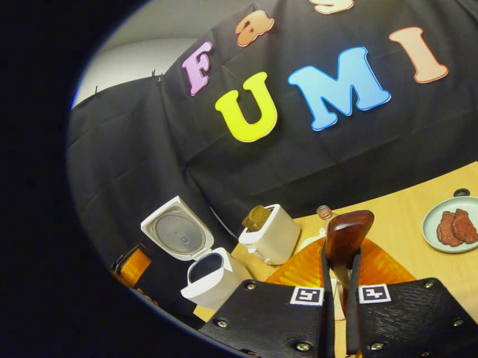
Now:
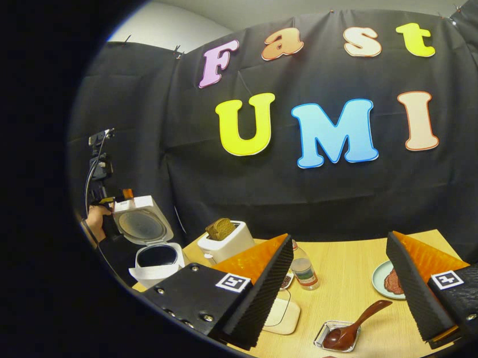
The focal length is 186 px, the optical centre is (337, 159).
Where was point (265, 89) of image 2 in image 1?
[254, 71]
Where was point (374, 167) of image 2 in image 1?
[390, 109]
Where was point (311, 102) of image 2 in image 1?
[303, 65]
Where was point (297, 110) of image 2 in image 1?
[293, 78]
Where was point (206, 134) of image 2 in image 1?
[216, 134]
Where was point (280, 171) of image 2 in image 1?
[298, 141]
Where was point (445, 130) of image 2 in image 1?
[449, 58]
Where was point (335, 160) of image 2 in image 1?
[348, 112]
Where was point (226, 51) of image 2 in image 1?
[202, 54]
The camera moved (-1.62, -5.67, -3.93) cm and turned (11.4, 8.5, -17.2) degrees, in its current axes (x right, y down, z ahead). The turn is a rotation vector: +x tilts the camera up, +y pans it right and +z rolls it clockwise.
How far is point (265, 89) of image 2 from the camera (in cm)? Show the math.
Same point in image 1: (254, 71)
Lens distortion: too large to triangulate
Depth ≈ 80.4 cm
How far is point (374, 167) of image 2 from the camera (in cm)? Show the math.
Same point in image 1: (390, 109)
Lens distortion: too large to triangulate
Depth ≈ 78.5 cm
